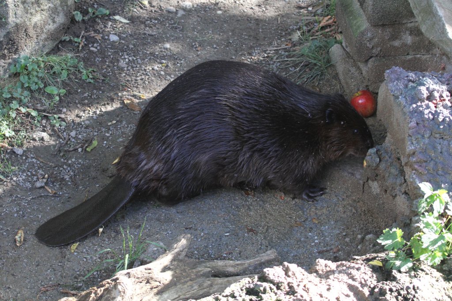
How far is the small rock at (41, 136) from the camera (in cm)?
368.8
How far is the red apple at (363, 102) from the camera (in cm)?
354.9
